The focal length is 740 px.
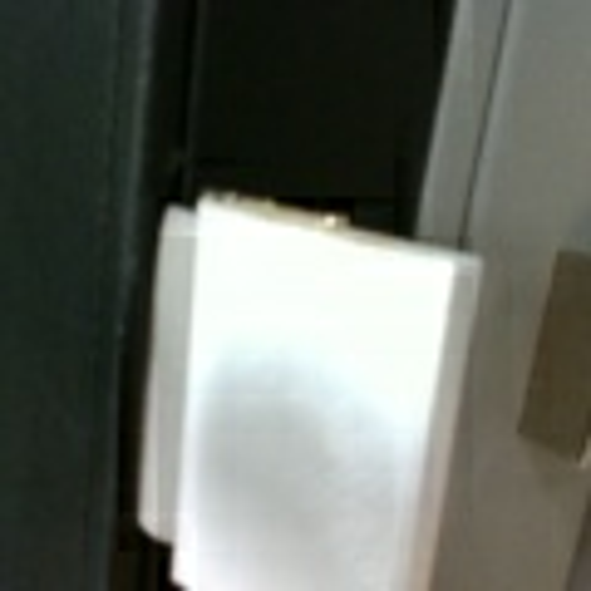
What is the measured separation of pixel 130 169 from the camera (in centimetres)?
8.5

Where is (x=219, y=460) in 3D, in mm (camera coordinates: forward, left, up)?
(78, 10, -15)

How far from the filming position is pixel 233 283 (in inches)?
2.87

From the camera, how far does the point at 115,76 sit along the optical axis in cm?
8.5

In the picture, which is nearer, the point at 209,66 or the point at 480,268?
the point at 480,268

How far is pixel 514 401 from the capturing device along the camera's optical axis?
0.134 metres

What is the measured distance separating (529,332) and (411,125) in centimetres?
4.7

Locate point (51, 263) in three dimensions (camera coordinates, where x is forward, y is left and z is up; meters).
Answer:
(0.102, 0.036, 0.008)

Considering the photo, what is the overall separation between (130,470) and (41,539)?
2.9 cm

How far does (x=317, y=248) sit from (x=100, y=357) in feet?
0.128

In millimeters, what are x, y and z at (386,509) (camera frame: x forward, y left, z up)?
(64, -6, -16)

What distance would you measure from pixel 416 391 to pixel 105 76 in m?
0.054

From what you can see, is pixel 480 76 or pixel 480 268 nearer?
pixel 480 268

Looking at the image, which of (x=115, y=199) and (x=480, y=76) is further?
(x=480, y=76)

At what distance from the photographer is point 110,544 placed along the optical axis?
9.7cm

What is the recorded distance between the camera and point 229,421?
76 millimetres

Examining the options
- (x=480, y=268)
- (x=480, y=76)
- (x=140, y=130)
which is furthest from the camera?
(x=480, y=76)

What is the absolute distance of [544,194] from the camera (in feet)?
0.404

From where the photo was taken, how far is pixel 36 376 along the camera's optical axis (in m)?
0.109

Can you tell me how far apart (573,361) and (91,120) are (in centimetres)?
8.5

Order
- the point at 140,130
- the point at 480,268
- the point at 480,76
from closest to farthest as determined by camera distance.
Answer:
the point at 480,268, the point at 140,130, the point at 480,76

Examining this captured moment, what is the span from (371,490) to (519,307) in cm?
7.2

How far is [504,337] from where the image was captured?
0.128m
